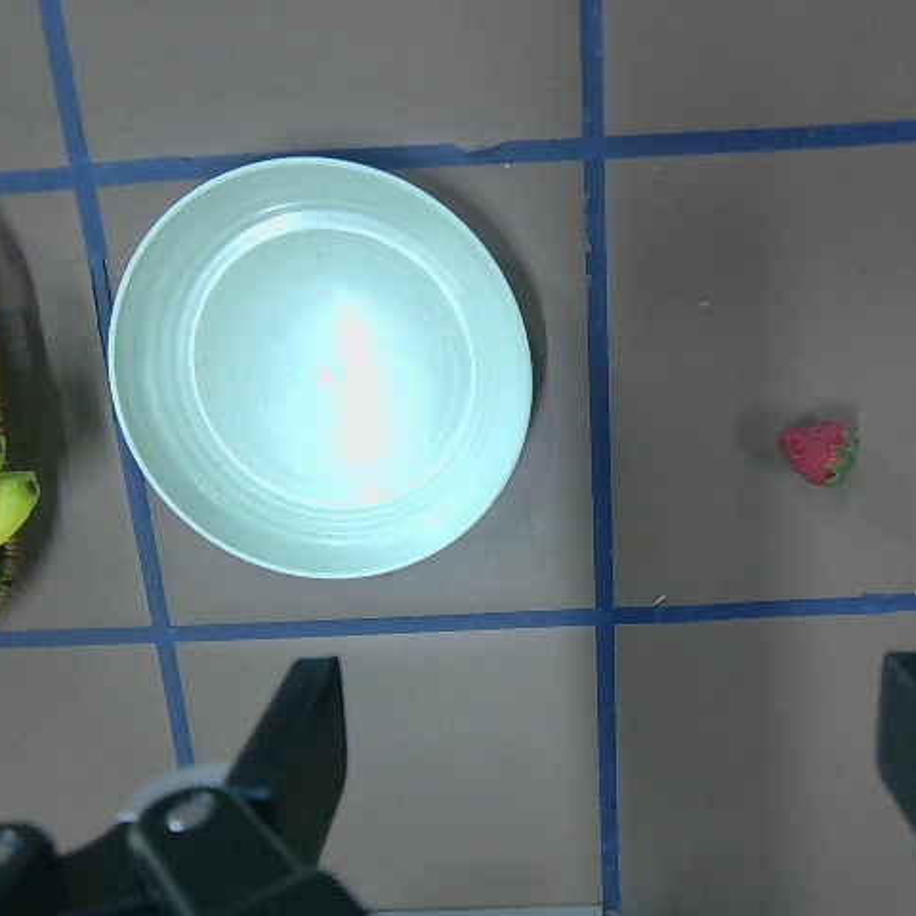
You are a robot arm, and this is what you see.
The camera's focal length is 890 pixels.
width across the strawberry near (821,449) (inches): 1.2
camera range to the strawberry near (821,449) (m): 0.427
